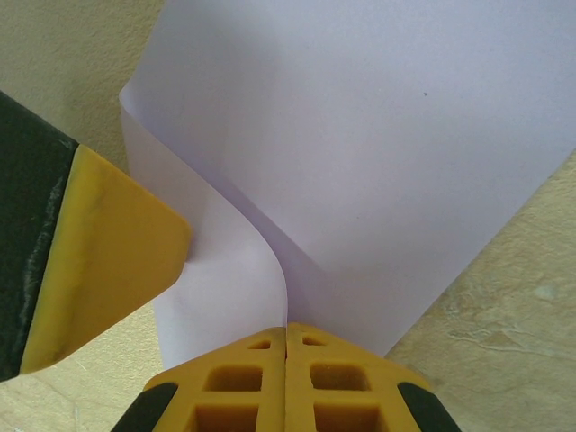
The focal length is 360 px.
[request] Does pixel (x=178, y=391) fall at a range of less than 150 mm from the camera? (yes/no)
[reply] yes
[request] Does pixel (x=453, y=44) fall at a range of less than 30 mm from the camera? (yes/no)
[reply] no
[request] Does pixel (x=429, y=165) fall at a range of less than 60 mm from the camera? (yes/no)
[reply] no
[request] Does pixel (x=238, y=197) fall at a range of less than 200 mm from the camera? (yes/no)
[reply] yes
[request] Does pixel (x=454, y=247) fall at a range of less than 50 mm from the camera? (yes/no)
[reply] no
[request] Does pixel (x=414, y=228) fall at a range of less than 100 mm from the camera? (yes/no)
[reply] yes
